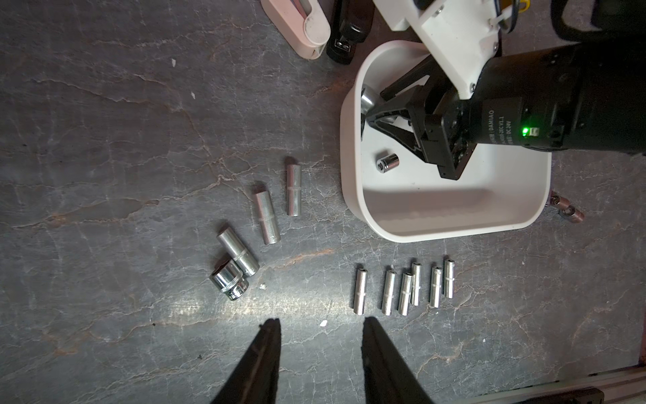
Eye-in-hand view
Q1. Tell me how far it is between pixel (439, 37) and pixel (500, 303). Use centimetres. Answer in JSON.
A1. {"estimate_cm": 36.5}

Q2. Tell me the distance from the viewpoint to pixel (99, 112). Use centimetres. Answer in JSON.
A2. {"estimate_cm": 18.7}

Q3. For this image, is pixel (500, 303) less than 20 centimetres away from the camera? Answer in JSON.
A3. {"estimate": false}

